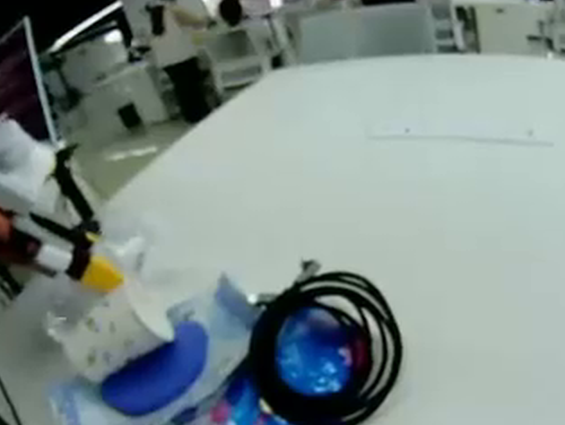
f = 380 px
How far back from the lens is the packet near (142, 388), in meters?
0.271
Depth to the cup near (112, 329), please. [meters]
0.262
Compute the depth of the point at (490, 345) in camera coordinates. [meters]
0.235
